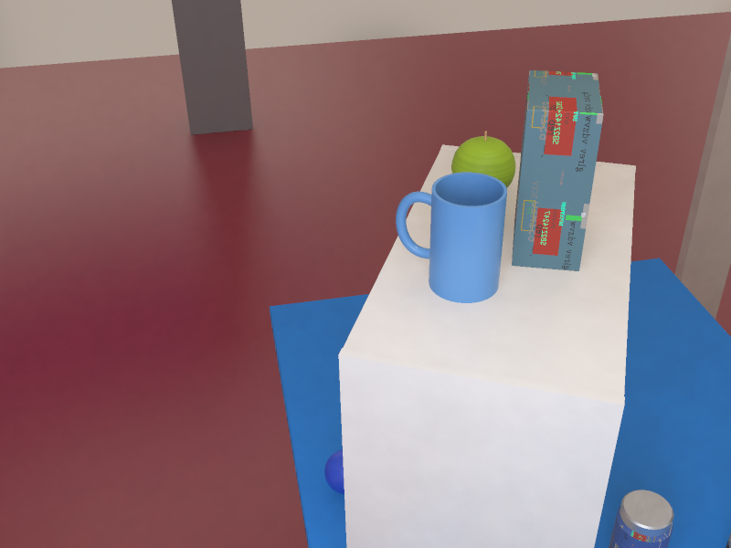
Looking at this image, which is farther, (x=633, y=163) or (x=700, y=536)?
(x=633, y=163)

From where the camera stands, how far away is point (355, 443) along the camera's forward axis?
759 millimetres

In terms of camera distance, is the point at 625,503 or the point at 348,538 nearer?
the point at 348,538

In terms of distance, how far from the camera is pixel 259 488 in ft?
7.207

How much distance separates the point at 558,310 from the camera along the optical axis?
755 millimetres

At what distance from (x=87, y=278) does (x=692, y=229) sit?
2.055 metres

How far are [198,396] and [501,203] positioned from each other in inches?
75.86

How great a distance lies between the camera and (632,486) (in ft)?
3.489

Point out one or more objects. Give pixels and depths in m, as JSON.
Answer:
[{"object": "box", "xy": [556, 169], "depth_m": 0.750}, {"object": "jar", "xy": [642, 521], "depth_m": 0.899}]

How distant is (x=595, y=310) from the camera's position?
0.754m

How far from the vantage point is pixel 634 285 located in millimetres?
1434

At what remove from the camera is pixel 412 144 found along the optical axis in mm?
3929

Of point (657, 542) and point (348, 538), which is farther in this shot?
point (657, 542)

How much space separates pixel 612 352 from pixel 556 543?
19.0cm

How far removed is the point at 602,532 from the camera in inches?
39.53

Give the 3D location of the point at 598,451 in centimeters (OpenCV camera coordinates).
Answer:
(19.1, 14.6, 68.3)

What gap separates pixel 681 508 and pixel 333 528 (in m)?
0.430

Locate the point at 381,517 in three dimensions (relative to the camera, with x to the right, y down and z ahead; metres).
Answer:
(0.015, 0.235, 0.805)
